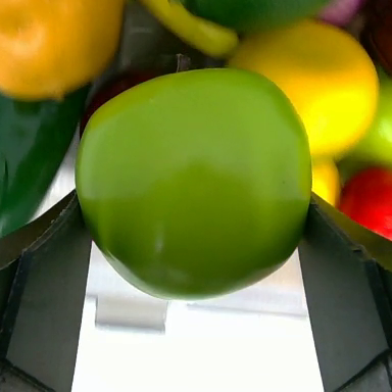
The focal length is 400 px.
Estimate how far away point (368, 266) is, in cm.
8.0
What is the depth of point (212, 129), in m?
0.107
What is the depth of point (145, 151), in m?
0.107
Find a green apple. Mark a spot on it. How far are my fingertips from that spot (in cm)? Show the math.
Where the fingertips would meet: pixel (200, 202), depth: about 14.9 cm
Green apple: pixel (194, 156), depth: about 10.6 cm
Ahead = object depth - fingertip depth = 10.6 - 14.9 = -4.3 cm
Right of the fingertips: about -0.1 cm
Down from the fingertips: about -1.8 cm
Total distance = sqrt(ahead^2 + right^2 + down^2) = sqrt((-4.3)^2 + (-0.1)^2 + (-1.8)^2) = 4.7 cm
